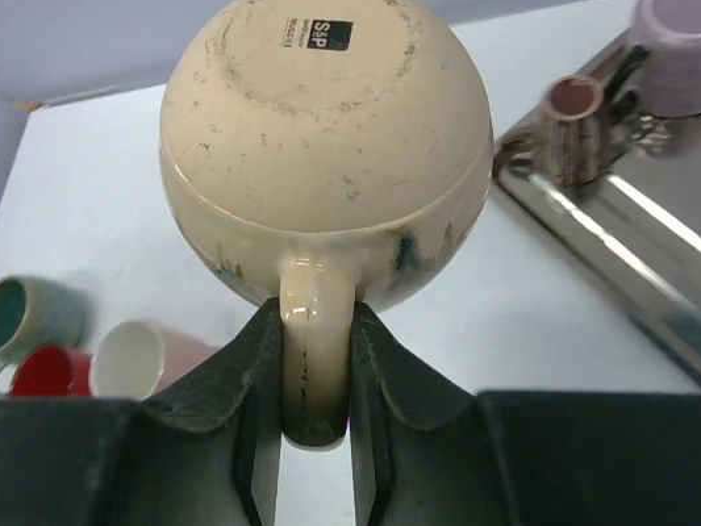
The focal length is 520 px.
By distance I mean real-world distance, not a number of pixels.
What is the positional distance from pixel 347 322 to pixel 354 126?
0.046 meters

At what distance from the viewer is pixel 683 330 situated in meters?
0.399

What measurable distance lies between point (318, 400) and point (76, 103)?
0.838 meters

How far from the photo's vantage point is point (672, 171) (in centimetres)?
44.0

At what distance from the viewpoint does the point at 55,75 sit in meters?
0.756

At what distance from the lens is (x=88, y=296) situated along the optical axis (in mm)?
639

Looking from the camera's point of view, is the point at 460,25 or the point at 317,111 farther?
the point at 460,25

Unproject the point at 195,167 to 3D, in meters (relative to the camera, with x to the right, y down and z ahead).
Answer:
(-0.038, -0.024, 0.126)

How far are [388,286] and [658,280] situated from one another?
36.3 cm

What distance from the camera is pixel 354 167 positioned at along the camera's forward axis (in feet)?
0.389

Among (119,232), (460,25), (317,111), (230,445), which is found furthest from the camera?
(119,232)

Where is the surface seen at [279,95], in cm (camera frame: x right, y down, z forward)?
(-1.7, -4.0, 12.2)

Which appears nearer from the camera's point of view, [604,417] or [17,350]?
[604,417]

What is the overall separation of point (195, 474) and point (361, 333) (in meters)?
0.068

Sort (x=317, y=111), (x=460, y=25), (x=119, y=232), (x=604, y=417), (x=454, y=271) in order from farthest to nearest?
(x=119, y=232), (x=460, y=25), (x=454, y=271), (x=317, y=111), (x=604, y=417)

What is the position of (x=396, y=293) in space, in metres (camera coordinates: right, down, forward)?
(0.012, 0.008, 0.143)

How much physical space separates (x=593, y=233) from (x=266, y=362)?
0.410 metres

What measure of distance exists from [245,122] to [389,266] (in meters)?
0.050

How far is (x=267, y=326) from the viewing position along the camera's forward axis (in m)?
0.118

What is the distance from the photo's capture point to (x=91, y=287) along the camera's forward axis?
64.3 centimetres

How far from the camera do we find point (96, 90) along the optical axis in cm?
77.5

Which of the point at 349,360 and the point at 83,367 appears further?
the point at 83,367

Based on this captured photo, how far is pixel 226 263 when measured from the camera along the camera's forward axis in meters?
0.134
